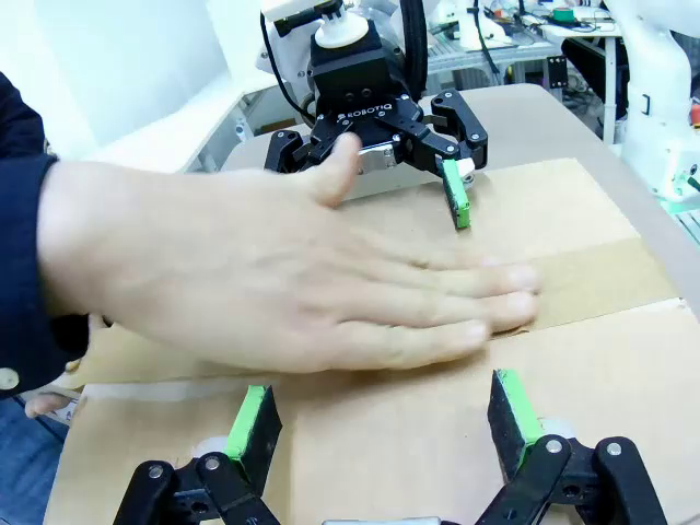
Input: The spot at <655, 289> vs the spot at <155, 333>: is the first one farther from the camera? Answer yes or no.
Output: Yes
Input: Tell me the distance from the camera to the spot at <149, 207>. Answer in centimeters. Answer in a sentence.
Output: The camera sees the spot at <149, 207> at a depth of 12.5 cm.
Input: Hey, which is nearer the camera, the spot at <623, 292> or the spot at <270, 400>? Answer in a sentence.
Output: Comparing how far the spot at <623, 292> and the spot at <270, 400> are from the camera, the nearer is the spot at <270, 400>.
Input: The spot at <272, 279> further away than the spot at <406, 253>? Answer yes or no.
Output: No
